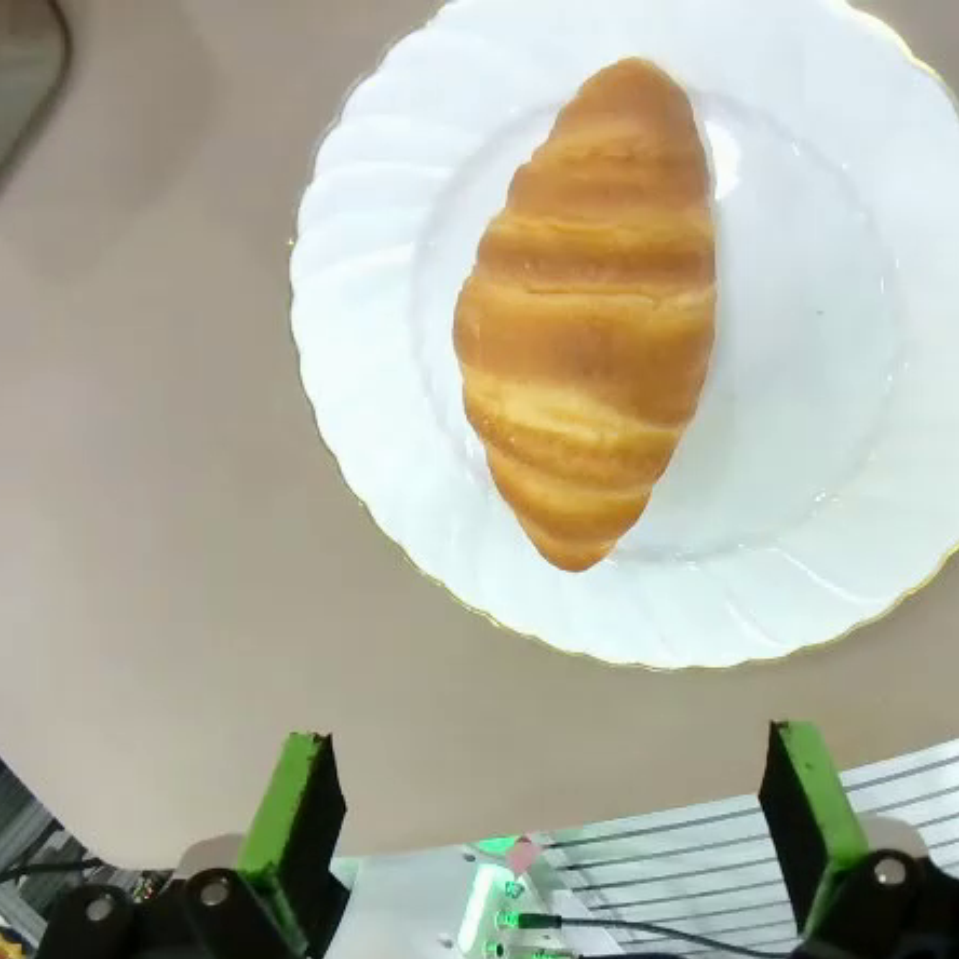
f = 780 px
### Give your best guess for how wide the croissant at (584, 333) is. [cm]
Just about 6.6 cm.

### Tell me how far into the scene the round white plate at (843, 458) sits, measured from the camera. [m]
Roughly 0.215 m from the viewpoint.

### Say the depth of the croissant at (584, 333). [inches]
Maybe 7.0 in.

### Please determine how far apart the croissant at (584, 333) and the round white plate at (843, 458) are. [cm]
About 9.2 cm, straight-line.

